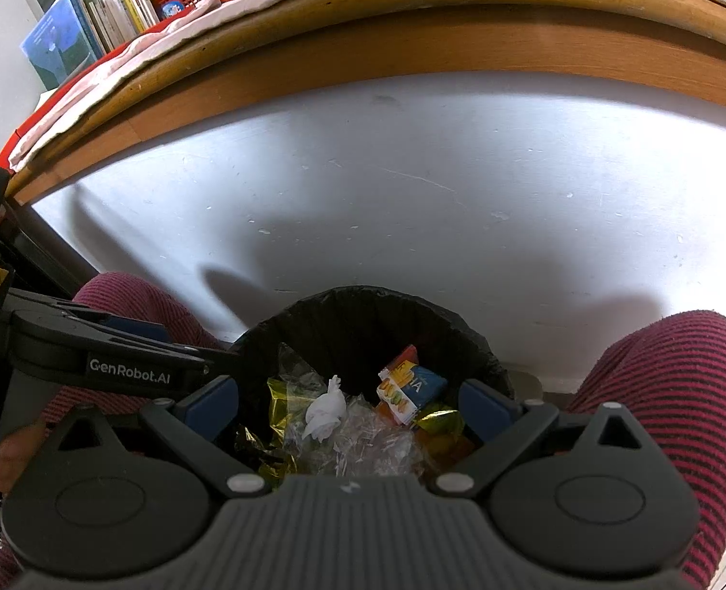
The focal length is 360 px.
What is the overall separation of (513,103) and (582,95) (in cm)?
4.6

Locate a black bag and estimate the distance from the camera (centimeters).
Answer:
(370,319), 34.1 centimeters

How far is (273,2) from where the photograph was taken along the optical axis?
136mm

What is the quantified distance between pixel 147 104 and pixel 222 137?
0.249 feet

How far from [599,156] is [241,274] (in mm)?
448

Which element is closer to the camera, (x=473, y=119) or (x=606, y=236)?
(x=473, y=119)

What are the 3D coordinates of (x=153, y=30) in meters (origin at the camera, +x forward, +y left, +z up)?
(0.474, 0.414, 0.533)

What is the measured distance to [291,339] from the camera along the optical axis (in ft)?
1.11

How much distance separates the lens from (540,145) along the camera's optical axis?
204 millimetres

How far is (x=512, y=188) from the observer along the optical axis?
242mm

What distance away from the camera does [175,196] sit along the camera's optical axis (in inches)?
14.47

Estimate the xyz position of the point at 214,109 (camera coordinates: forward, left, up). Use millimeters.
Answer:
(218, 106, 134)

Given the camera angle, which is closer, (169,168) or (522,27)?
(522,27)

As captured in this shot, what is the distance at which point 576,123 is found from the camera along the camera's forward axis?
0.18 meters

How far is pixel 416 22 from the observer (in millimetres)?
135

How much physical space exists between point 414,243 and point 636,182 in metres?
0.20

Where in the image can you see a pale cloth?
[115, 69]

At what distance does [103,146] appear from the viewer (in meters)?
0.28
